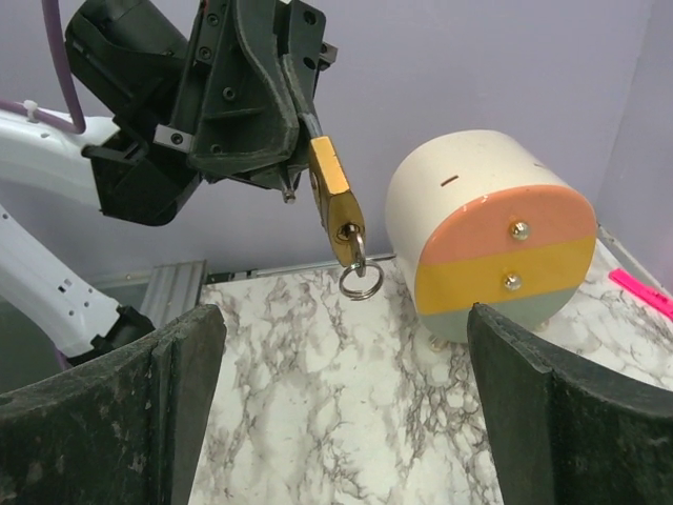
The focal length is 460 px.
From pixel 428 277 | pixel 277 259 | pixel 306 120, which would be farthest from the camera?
pixel 277 259

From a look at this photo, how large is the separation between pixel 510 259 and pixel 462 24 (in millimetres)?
350

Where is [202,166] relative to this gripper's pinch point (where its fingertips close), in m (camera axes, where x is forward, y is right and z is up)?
(0.086, -0.070, 0.063)

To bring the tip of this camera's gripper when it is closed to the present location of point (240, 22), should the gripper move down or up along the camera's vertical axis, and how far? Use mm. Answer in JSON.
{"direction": "up", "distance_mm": 129}

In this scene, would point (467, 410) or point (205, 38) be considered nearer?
point (205, 38)

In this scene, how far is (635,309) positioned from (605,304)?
4.2cm

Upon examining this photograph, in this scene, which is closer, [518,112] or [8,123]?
[8,123]

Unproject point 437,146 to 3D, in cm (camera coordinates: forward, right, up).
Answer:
(59.1, 13.3, 13.8)

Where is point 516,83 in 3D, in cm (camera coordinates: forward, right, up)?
(69.3, 28.0, 26.2)

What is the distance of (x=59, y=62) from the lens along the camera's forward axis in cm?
29.6

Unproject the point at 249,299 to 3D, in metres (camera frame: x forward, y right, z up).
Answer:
(0.761, -0.142, -0.077)

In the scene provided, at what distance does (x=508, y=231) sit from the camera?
50.1 cm

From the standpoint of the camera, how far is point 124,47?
0.286 metres

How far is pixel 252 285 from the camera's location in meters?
0.789

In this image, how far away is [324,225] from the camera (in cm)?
15.7

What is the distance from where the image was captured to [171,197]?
13.54 inches

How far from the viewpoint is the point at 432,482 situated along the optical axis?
49.7cm

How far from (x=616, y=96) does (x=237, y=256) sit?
705 mm

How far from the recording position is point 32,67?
62.2 centimetres

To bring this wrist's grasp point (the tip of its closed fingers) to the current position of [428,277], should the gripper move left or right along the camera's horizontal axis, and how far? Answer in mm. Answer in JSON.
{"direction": "right", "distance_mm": 105}

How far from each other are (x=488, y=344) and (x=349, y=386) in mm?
513

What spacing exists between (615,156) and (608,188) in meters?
0.063

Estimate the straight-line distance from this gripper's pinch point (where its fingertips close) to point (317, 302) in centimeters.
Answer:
59.3

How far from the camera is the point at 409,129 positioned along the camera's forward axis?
72.3 cm

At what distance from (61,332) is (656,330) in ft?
2.486

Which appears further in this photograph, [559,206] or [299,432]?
[299,432]

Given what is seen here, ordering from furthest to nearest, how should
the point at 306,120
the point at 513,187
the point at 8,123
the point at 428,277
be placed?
1. the point at 428,277
2. the point at 513,187
3. the point at 8,123
4. the point at 306,120
